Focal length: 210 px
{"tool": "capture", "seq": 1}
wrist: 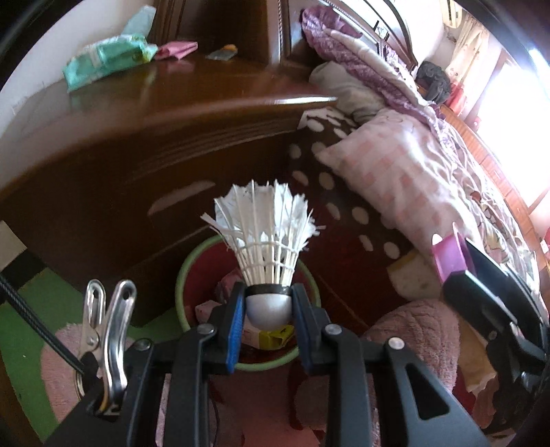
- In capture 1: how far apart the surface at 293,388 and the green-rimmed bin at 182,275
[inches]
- 16.5 inches
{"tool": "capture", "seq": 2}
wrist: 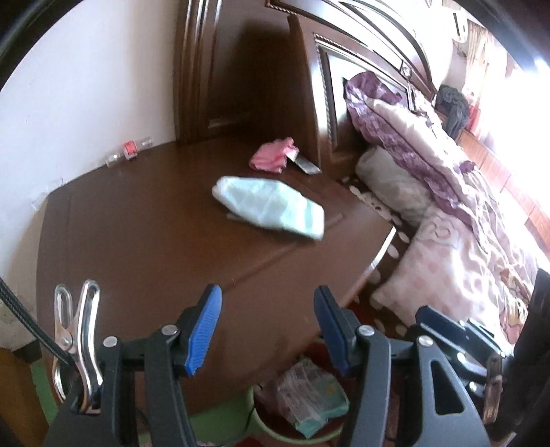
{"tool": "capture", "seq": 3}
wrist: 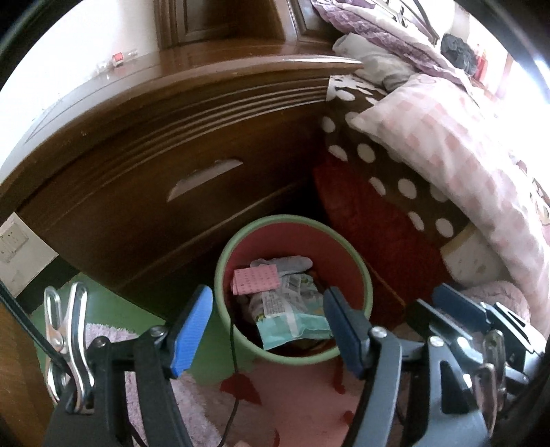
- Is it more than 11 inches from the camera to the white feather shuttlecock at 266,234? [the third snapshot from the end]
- no
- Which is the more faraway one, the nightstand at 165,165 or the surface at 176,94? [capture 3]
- the nightstand at 165,165
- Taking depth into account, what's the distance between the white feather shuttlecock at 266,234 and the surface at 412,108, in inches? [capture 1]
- 16.7 inches
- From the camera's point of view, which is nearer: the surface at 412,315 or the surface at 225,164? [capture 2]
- the surface at 412,315
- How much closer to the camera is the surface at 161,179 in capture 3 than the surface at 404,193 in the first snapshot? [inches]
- 1.7 inches
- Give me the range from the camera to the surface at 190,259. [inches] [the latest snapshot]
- 12.8 inches
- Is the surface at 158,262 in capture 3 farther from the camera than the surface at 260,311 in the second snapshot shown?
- yes
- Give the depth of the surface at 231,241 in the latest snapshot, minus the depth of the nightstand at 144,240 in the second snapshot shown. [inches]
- 5.2 inches
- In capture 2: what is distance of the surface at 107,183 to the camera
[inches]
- 10.1 inches
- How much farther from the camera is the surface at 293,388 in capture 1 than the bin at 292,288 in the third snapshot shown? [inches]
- 4.1 inches
